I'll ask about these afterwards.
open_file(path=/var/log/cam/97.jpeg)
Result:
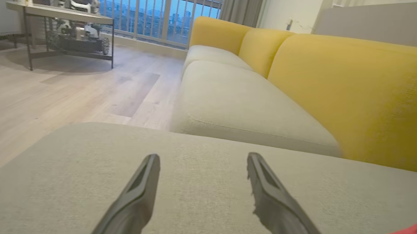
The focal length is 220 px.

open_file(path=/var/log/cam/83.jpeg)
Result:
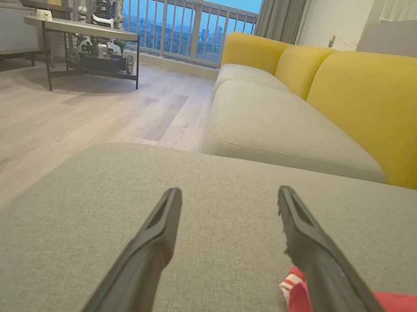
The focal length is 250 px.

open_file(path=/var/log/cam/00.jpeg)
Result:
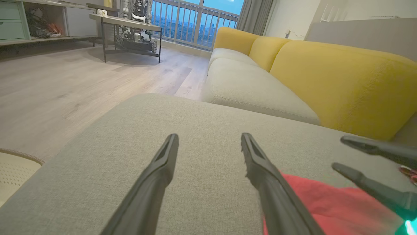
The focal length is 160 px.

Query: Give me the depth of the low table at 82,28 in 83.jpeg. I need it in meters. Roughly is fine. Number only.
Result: 1.8
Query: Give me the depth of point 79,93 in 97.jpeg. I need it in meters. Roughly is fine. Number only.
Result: 1.5
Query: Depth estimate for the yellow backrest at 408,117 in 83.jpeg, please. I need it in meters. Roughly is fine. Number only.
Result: 0.7
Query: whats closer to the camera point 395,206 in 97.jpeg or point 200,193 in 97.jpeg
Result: point 200,193 in 97.jpeg
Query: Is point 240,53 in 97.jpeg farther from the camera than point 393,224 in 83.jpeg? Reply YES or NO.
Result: YES
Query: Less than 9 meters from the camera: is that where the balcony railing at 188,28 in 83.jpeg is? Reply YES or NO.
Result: YES
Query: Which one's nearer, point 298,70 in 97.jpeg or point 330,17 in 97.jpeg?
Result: point 298,70 in 97.jpeg
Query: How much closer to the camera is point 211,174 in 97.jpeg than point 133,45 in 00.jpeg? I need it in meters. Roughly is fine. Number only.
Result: 2.2
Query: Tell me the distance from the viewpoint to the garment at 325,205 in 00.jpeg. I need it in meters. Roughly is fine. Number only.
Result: 0.2
